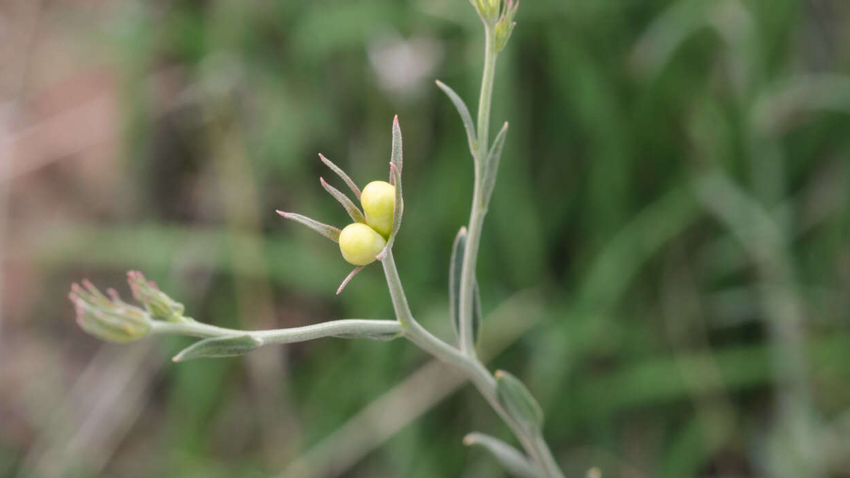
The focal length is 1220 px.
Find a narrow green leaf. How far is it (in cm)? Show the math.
Pixel: (458, 287)
Edge pixels: (458, 230), (460, 337)
Size in the image = sqrt((460 - 458)^2 + (337 - 230)^2) = 107 px
Real size ≈ 1.6 cm
Depth = focal length * real size / size in the image = 1220 * 1.6 / 107 = 18.2 cm
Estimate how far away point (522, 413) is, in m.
0.169
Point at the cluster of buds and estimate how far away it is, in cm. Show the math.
Pixel: (366, 217)
Edge pixels: (337, 293), (399, 124)
Size in the image = sqrt((399 - 337)^2 + (293 - 124)^2) = 180 px
Real size ≈ 2.1 cm
Depth = focal length * real size / size in the image = 1220 * 2.1 / 180 = 14.2 cm
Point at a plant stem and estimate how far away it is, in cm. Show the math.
Pixel: (476, 198)
Edge pixels: (464, 351), (491, 25)
Size in the image = sqrt((491 - 464)^2 + (351 - 25)^2) = 327 px
Real size ≈ 4.2 cm
Depth = focal length * real size / size in the image = 1220 * 4.2 / 327 = 15.7 cm
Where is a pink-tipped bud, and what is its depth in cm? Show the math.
Pixel: (109, 314)
Edge pixels: (70, 295), (148, 334)
Size in the image = sqrt((148 - 70)^2 + (334 - 295)^2) = 87 px
Real size ≈ 1.0 cm
Depth = focal length * real size / size in the image = 1220 * 1.0 / 87 = 14.0 cm
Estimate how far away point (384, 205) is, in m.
0.145
